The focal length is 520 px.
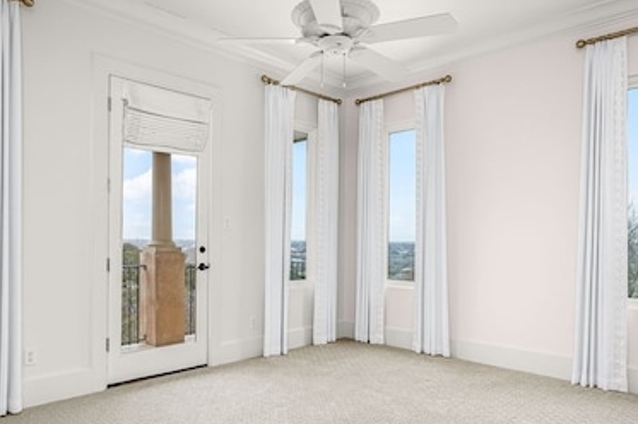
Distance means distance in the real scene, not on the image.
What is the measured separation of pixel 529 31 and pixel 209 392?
393 centimetres

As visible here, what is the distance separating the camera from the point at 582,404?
11.7 ft

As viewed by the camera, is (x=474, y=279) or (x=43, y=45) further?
(x=474, y=279)

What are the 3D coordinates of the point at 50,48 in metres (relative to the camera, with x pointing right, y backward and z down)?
(-1.86, -3.58, -1.12)

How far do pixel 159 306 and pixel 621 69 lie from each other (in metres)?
4.06

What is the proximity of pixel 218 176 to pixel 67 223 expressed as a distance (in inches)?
55.1

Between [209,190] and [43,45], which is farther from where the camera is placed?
[209,190]

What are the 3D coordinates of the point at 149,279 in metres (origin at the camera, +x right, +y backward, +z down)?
(-1.41, -4.23, 0.57)

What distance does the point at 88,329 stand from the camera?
369 centimetres

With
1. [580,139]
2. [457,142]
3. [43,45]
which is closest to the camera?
[43,45]

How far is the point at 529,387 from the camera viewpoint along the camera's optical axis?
3.96 meters

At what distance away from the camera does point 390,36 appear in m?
2.81

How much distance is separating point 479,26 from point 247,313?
3.27 m

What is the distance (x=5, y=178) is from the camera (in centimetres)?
322

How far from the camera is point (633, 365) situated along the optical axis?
152 inches

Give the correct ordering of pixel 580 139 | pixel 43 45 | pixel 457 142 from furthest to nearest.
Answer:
pixel 457 142, pixel 580 139, pixel 43 45

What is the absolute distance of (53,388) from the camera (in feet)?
11.4

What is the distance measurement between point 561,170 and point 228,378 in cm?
322

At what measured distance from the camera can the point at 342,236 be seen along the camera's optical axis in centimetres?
595

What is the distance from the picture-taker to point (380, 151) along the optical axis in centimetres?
561

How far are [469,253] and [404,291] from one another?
876 mm

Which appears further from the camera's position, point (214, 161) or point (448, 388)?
point (214, 161)

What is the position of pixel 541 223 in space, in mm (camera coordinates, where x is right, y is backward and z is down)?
(1875, -4428, 103)
